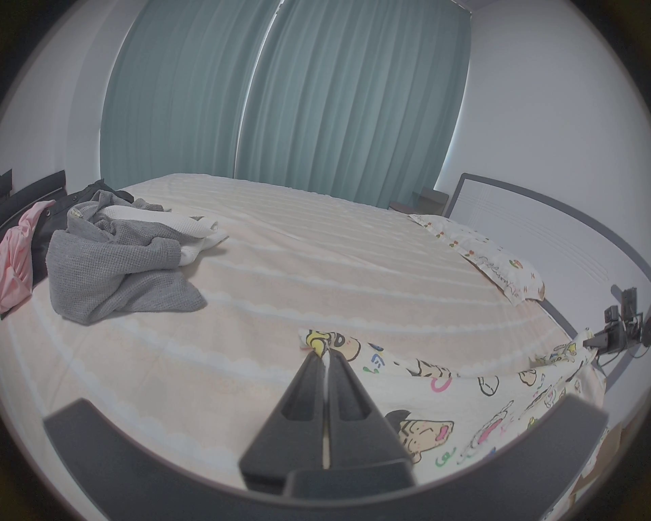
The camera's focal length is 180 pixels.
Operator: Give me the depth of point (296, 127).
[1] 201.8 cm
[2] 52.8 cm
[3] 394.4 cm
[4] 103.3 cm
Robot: 4
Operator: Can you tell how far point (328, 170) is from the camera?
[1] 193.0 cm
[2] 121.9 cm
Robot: 2
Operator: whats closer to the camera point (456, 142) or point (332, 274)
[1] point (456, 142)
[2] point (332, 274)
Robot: 2
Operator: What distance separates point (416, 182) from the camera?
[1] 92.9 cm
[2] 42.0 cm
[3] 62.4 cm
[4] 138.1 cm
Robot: 4
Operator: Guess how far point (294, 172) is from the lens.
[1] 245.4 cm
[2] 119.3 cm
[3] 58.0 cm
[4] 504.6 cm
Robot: 2
